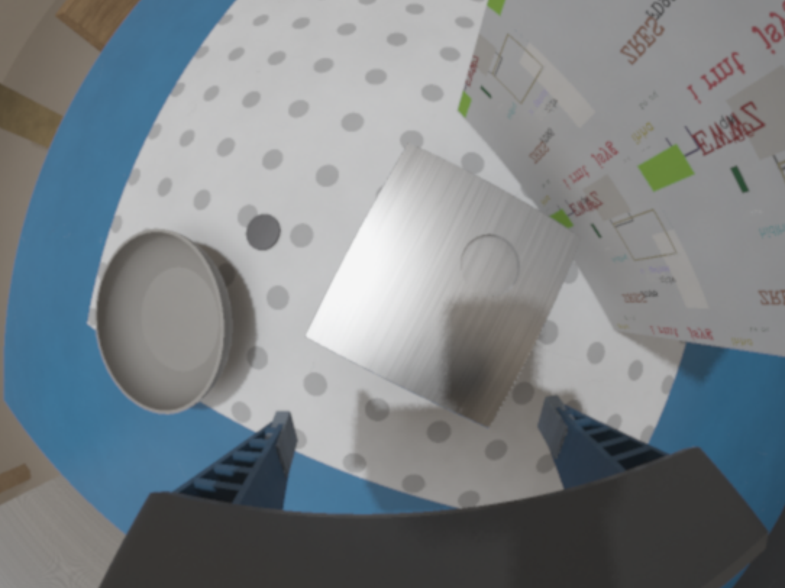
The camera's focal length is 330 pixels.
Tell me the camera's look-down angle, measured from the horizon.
~88°
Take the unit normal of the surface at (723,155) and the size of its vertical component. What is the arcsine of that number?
~0°
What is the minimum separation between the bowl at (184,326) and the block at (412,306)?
~4.4 cm
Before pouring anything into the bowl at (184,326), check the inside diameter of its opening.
~10.0 cm
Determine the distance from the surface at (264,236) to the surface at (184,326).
~7.5 cm
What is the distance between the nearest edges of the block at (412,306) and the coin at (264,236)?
~4.6 cm
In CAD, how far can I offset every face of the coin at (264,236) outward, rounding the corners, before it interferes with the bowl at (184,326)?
~2.3 cm
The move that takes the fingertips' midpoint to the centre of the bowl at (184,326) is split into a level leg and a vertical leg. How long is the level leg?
~14.6 cm
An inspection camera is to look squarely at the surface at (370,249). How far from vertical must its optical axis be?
~0°
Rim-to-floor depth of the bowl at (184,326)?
~2.7 cm
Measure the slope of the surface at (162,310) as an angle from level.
~0°
